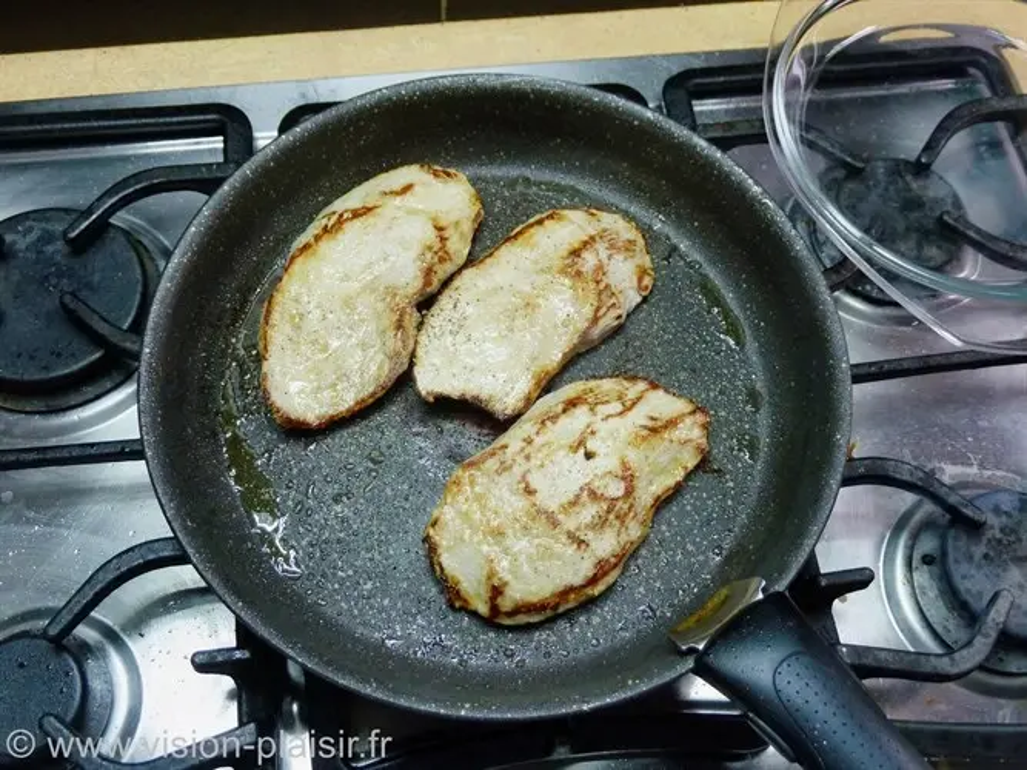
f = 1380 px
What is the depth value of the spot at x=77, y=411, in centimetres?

Roughly 57.2 centimetres from the viewpoint.

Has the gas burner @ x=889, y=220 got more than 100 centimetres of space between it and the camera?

No.

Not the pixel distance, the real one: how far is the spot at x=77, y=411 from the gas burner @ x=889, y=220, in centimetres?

About 35.9 centimetres.

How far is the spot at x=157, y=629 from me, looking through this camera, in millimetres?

Depth: 540 millimetres.

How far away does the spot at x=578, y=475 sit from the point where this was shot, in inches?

I'd estimate 21.9 inches.

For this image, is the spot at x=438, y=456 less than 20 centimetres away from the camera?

No.

